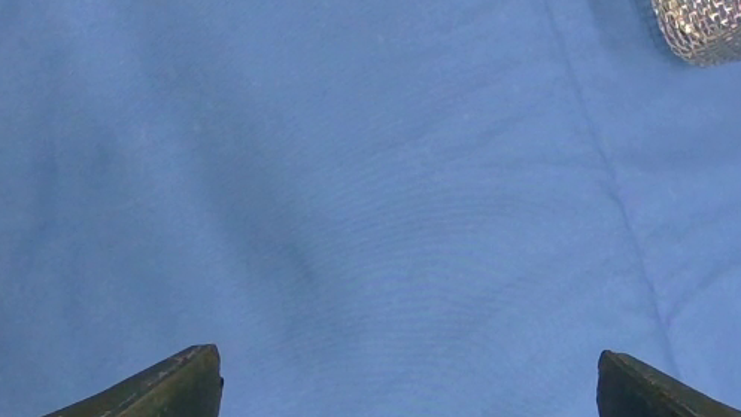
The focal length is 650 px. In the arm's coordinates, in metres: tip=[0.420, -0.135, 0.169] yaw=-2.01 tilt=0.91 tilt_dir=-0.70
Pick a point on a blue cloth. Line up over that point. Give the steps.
Blue cloth: pixel (340, 149)
Spot straight below the gripper: (305, 322)
Error right in the image ≈ 0.015 m
Error up in the image ≈ 0.077 m
Image right, in the arm's axes = (cos(yaw), sin(yaw)) = (cos(-2.01), sin(-2.01)) = (-0.425, -0.905)
Image up, in the arm's axes = (-sin(yaw), cos(yaw)) = (0.905, -0.425)
Move = error right * image right + error up * image up = 0.015 * (-0.425, -0.905) + 0.077 * (0.905, -0.425) = (0.063, -0.046) m
Target = tip + move = (0.420, -0.135) + (0.063, -0.046) = (0.483, -0.181) m
Length of the move = sqrt(0.063^2 + (-0.046)^2) = 0.078 m
Lined up before the move (within 0.02 m)? 0.078 >= 0.02, so no
